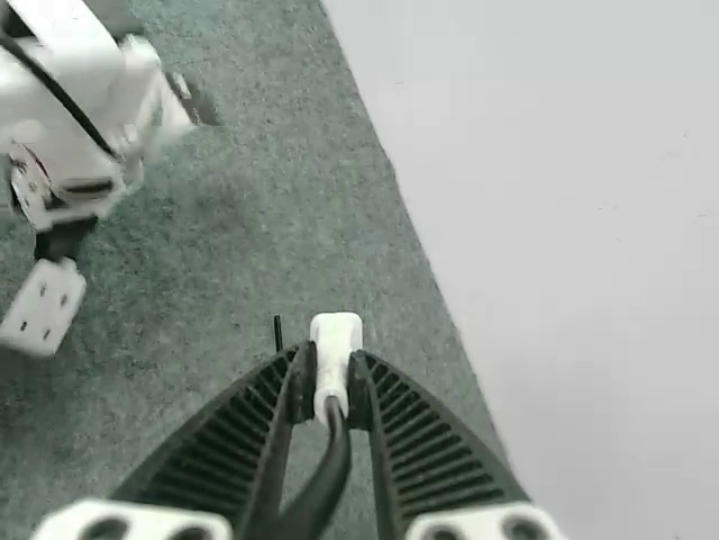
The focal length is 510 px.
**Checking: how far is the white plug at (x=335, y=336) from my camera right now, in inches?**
Roughly 5.7 in

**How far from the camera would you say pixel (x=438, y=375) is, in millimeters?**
Roughly 487 mm

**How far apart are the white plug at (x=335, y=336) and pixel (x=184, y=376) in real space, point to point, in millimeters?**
Roughly 241 mm

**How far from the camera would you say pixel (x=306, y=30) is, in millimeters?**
Roughly 538 mm

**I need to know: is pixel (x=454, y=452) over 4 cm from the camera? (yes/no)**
Yes

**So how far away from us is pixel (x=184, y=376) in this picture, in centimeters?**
Roughly 34.9 cm

